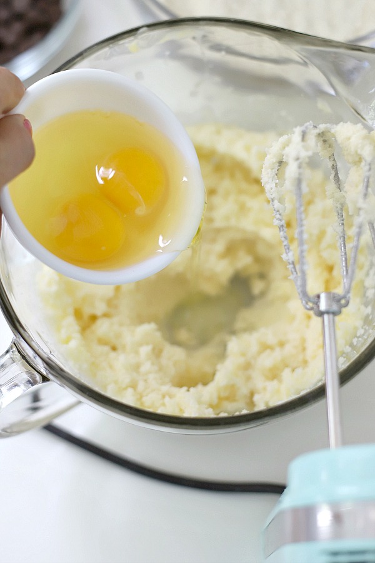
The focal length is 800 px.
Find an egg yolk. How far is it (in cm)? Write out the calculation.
Position in the image: (87, 229)
Edges: (49, 223), (124, 235)
Size in the image = sqrt((124 - 49)^2 + (235 - 223)^2) = 76 px
Physical size ≈ 3.9 cm
Depth = focal length * physical size / size in the image = 800 * 3.9 / 76 = 41.1 cm
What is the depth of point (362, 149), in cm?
38.3
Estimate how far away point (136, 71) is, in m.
0.468
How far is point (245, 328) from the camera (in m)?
0.470
